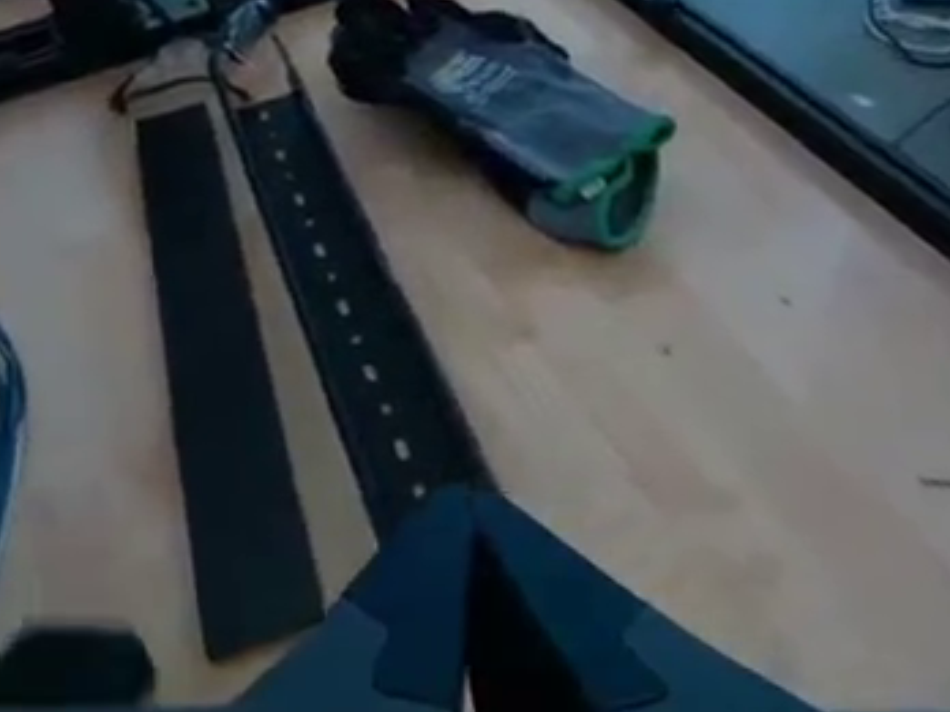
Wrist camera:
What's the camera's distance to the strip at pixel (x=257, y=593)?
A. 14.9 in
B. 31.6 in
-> A
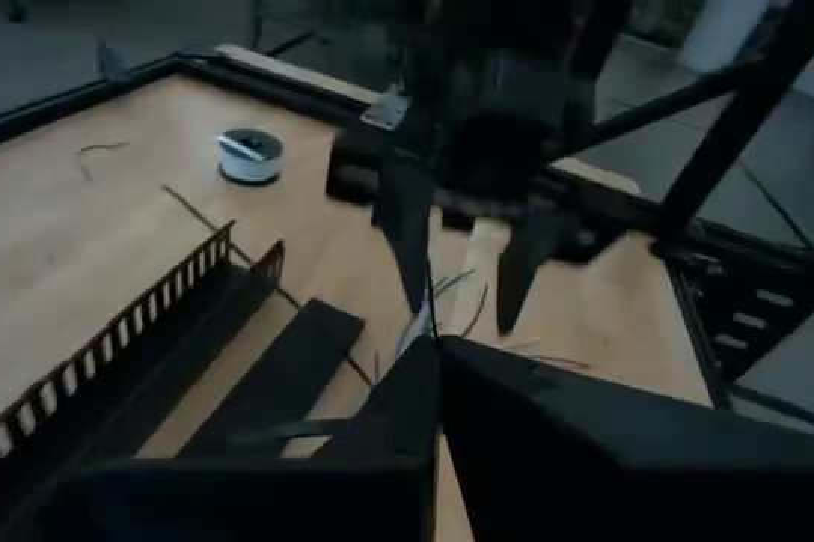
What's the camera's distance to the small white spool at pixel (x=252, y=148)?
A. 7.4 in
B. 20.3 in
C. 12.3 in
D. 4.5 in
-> B
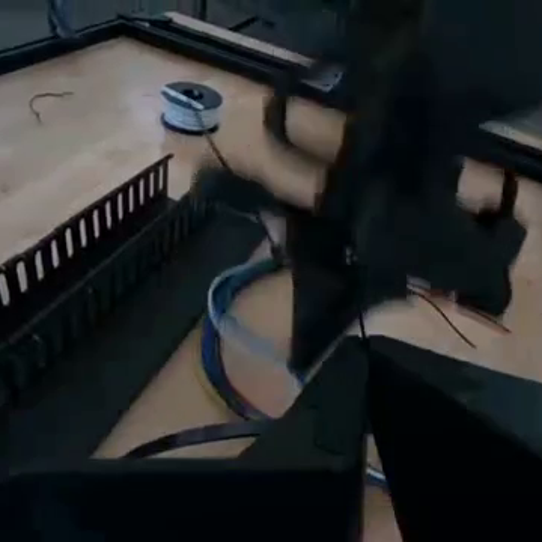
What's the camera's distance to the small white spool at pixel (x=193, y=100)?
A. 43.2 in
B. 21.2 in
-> B
